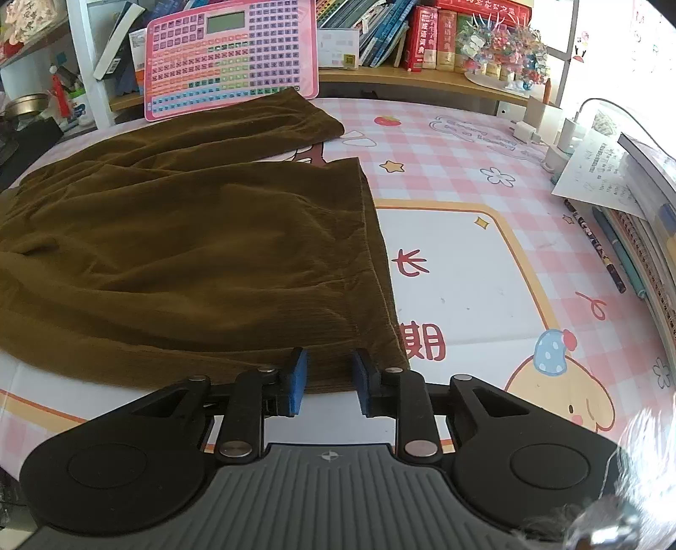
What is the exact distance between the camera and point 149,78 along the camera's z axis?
1.364 ft

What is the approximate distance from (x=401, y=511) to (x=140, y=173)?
0.333 m

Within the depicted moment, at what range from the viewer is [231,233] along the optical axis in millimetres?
226

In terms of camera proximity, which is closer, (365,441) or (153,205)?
(365,441)

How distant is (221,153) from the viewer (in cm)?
30.2

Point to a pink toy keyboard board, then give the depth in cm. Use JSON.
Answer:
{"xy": [230, 54], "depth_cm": 41.7}

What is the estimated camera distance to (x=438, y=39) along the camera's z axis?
1.560 ft

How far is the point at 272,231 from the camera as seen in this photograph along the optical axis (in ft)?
0.735

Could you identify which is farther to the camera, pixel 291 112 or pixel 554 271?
pixel 291 112

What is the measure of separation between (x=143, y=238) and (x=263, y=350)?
0.149m

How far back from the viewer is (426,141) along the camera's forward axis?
358 mm

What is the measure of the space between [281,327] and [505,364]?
13.7cm

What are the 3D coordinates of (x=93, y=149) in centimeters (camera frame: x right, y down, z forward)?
(-34.0, -19.2, 33.6)

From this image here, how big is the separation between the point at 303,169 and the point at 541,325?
22.6cm

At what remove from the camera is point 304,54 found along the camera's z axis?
1.402 feet

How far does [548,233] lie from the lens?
247mm

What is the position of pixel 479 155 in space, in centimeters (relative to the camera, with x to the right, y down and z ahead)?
(19.2, -15.9, 34.2)

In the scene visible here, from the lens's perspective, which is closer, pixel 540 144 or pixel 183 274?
pixel 183 274

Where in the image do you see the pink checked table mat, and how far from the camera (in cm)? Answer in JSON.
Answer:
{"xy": [464, 262], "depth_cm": 22.1}
